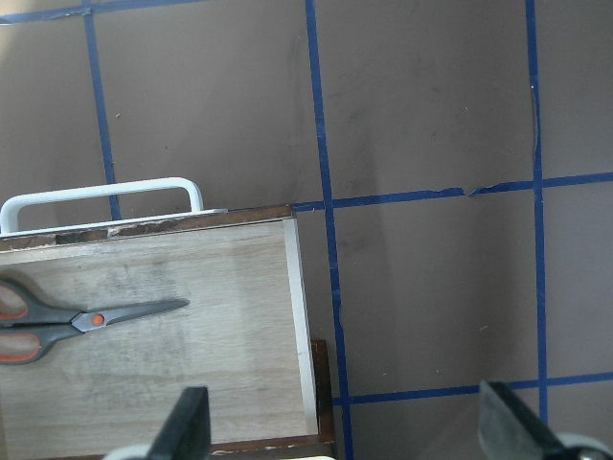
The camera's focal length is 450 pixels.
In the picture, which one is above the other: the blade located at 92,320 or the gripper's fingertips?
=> The blade located at 92,320 appears above the gripper's fingertips in the picture.
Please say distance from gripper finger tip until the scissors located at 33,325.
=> I estimate 0.352 meters.
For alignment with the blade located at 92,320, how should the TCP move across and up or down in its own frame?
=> It's 0.208 meters to the left and 0.047 meters down in the gripper's frame.
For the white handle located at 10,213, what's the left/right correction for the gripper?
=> About 0.260 meters to the left.
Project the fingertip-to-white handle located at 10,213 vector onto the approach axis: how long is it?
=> Close to 0.208 meters.
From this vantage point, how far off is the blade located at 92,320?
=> It's about 0.398 meters away.
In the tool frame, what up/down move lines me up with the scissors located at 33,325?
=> Move 0.051 meters down.
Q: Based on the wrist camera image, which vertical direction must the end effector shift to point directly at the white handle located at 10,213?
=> Up, in the camera frame.
